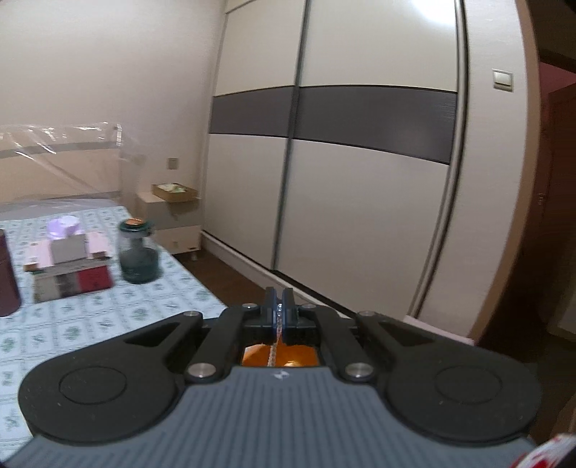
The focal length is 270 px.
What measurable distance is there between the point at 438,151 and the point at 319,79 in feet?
2.427

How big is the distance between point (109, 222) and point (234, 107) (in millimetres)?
1187

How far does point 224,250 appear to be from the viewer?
1.982 meters

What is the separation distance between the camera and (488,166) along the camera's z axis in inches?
31.13

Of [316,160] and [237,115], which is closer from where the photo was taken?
[316,160]

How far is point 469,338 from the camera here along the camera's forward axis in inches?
35.13

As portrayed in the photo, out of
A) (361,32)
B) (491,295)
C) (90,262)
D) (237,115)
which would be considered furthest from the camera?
(237,115)

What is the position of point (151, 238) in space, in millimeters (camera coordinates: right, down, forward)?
(-358, 30, 679)

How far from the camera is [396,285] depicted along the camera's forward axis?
1147 mm

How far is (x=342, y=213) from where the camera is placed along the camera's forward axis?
1307 millimetres

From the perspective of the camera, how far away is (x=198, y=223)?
1899 mm

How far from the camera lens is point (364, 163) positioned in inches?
46.69

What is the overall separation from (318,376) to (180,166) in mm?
2179

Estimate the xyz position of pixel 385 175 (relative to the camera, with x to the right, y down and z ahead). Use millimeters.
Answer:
(462, -235, 1120)

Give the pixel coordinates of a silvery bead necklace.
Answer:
(273,352)

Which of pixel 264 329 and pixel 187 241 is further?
pixel 187 241

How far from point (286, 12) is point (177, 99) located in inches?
40.98

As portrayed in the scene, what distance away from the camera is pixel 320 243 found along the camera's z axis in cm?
142.6
